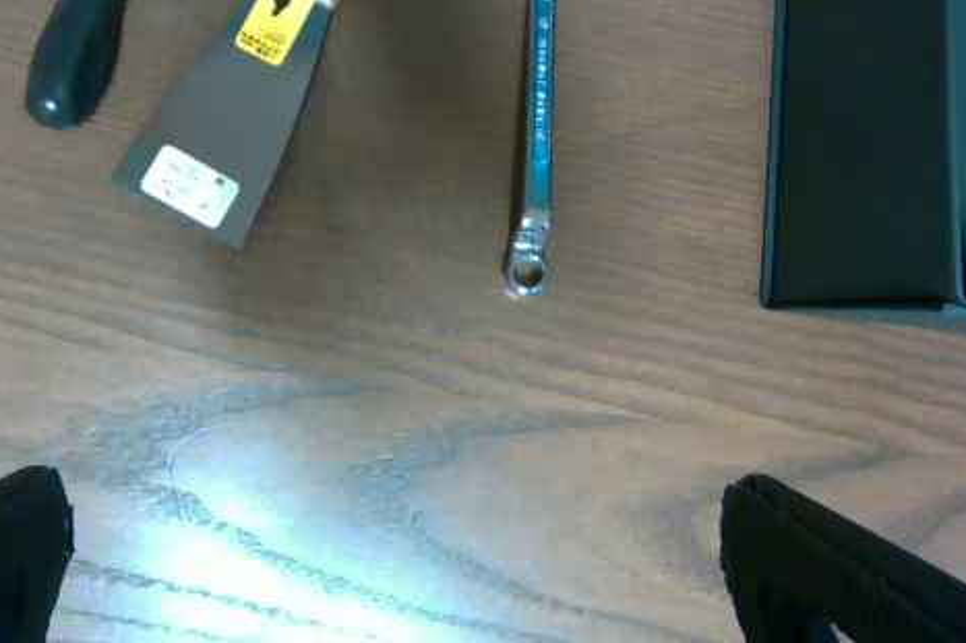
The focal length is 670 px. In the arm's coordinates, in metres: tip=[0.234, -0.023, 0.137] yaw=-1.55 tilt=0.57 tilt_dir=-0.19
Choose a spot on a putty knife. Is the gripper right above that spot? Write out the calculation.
Putty knife: at (197, 166)
Going straight down, the gripper lands at: (341, 406)
Error right in the image: about -0.052 m
Error up in the image: about 0.083 m
Image right, in the arm's axes = (cos(yaw), sin(yaw)) = (cos(-1.55), sin(-1.55)) = (0.021, -1.000)
Image up, in the arm's axes = (-sin(yaw), cos(yaw)) = (1.000, 0.021)
Move = error right * image right + error up * image up = -0.052 * (0.021, -1.000) + 0.083 * (1.000, 0.021) = (0.082, 0.054) m
Goal = tip + move = (0.234, -0.023) + (0.082, 0.054) = (0.316, 0.031) m
Length of the move = sqrt(0.082^2 + 0.054^2) = 0.098 m
Lined up (within 0.02 m)? 0.098 >= 0.02, so no
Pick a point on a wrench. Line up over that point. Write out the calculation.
Wrench: at (528, 269)
Going straight down, the gripper lands at: (341, 406)
Error right in the image: about 0.067 m
Error up in the image: about 0.051 m
Image right, in the arm's axes = (cos(yaw), sin(yaw)) = (cos(-1.55), sin(-1.55)) = (0.021, -1.000)
Image up, in the arm's axes = (-sin(yaw), cos(yaw)) = (1.000, 0.021)
Move = error right * image right + error up * image up = 0.067 * (0.021, -1.000) + 0.051 * (1.000, 0.021) = (0.052, -0.066) m
Goal = tip + move = (0.234, -0.023) + (0.052, -0.066) = (0.286, -0.089) m
Length of the move = sqrt(0.052^2 + (-0.066)^2) = 0.084 m
Already lined up (within 0.02 m)? 0.084 >= 0.02, so no
